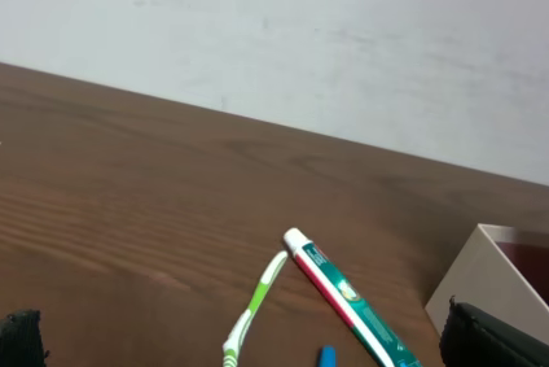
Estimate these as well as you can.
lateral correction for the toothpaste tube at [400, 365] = right
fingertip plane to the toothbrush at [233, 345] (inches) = 5
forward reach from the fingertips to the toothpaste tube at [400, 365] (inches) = 5
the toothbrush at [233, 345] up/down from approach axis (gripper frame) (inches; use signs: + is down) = 6
